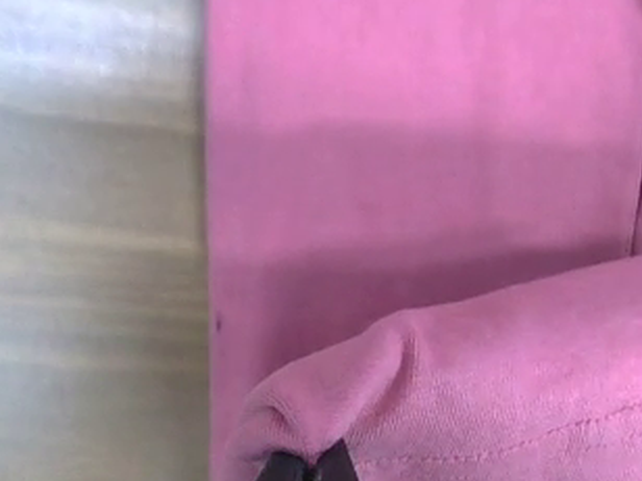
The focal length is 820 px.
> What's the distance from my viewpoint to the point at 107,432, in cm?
23.1 centimetres from the camera.
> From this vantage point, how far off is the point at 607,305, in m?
Somewhere near 0.178 metres.
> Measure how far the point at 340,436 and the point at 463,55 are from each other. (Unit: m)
It's about 0.130 metres.
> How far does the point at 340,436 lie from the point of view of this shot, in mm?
The depth is 142 millimetres.
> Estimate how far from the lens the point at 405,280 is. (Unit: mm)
Roughly 239 millimetres from the viewpoint.
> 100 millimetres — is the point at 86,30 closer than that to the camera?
Nope.
